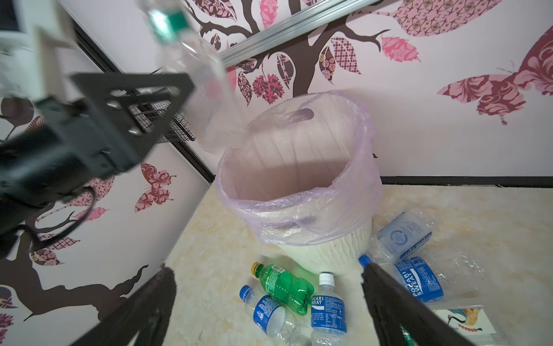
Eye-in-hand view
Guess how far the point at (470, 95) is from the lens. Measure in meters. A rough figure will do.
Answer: approximately 0.37 meters
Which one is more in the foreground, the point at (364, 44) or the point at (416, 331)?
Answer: the point at (416, 331)
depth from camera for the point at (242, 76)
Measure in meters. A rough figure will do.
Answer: approximately 0.51 meters
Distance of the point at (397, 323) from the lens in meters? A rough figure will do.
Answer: approximately 0.07 meters
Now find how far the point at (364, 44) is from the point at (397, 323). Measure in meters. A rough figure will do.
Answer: approximately 0.42 meters
